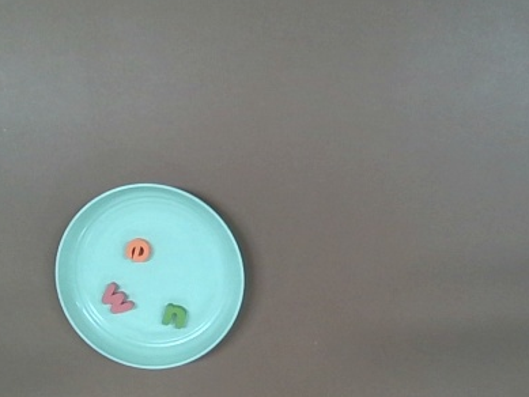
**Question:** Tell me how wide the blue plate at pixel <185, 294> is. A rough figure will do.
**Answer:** 20 centimeters

